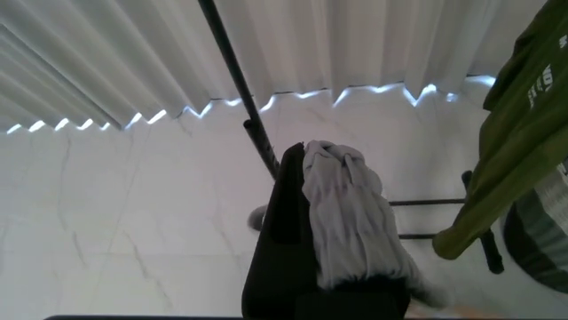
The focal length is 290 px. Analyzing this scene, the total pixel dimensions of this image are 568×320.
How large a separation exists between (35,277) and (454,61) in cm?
222.1

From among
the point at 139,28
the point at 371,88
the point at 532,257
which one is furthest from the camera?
the point at 371,88

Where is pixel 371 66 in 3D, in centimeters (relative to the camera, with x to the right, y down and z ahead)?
(44.4, -47.7, 142.9)

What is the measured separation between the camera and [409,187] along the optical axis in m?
1.274

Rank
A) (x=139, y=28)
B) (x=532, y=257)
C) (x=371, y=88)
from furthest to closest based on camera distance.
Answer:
(x=371, y=88)
(x=139, y=28)
(x=532, y=257)

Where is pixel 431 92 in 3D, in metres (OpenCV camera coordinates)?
(0.770, -0.356, 1.473)

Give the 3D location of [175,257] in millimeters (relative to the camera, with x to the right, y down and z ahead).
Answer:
(-491, 437, 1313)

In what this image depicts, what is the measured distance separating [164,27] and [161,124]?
2.033 ft

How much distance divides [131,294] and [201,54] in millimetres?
1154

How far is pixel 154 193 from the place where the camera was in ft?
4.927

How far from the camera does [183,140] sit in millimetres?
1633

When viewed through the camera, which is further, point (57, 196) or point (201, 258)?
point (57, 196)

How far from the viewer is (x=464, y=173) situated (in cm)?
123.6

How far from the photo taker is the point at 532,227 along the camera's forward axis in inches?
35.76

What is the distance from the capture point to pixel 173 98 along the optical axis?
1627 millimetres

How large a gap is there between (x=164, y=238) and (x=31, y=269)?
27.62 inches

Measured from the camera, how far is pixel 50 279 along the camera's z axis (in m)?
1.362

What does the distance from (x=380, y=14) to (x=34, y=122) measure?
218.6cm

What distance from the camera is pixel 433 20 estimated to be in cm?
111.0

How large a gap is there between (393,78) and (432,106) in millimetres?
239

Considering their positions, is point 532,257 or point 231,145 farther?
point 231,145

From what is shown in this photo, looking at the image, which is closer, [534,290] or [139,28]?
[534,290]

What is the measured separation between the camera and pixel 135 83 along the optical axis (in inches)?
59.19
